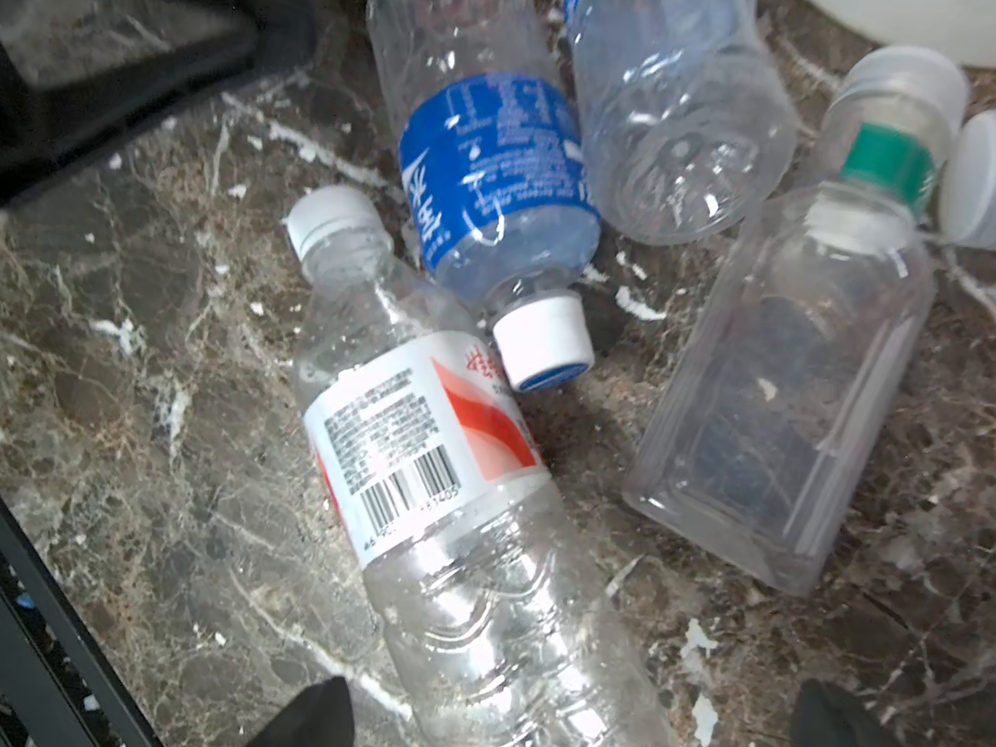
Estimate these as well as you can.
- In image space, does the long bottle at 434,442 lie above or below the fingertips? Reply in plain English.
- In the photo, the long bottle at 434,442 is above the fingertips.
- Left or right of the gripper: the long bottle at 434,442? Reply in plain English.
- To grasp the long bottle at 434,442, the jaws have to slide left.
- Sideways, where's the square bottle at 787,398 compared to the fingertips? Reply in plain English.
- Measured sideways from the fingers, the position of the square bottle at 787,398 is 6.2 cm right.
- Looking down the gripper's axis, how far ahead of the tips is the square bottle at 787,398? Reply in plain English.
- Along where the gripper points, the separation between its tips and the square bottle at 787,398 is 7.4 cm.
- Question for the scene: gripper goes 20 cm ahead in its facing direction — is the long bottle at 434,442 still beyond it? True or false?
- false
